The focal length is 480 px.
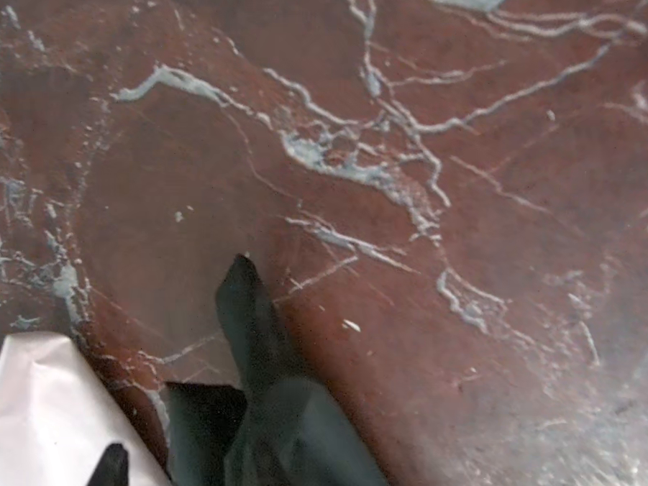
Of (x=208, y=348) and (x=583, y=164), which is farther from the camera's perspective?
(x=208, y=348)

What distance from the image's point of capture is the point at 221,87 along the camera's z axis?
0.444 ft

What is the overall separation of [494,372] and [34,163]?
0.154 m

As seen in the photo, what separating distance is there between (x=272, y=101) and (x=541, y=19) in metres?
0.063

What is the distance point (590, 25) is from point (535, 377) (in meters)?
0.079

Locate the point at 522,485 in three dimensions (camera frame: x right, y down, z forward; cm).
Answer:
(4.8, 5.8, 15.2)

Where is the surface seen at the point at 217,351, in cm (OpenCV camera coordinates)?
(-3.5, 3.3, 15.9)

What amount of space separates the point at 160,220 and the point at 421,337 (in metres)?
0.082

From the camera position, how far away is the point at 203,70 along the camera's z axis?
13.5 cm

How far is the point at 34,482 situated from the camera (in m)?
0.154

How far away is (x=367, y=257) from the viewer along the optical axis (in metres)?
0.142

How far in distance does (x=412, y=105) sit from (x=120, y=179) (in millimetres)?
91

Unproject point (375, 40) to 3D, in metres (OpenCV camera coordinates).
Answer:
(0.012, -0.048, 0.126)

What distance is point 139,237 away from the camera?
15.3 centimetres

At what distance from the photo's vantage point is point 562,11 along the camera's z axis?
0.120m

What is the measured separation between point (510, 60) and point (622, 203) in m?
0.038

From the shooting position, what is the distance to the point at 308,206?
14.1 centimetres

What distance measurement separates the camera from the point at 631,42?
0.395 ft

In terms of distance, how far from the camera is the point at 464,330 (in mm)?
143

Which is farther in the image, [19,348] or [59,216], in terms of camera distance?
[59,216]

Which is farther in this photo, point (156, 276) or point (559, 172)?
point (156, 276)
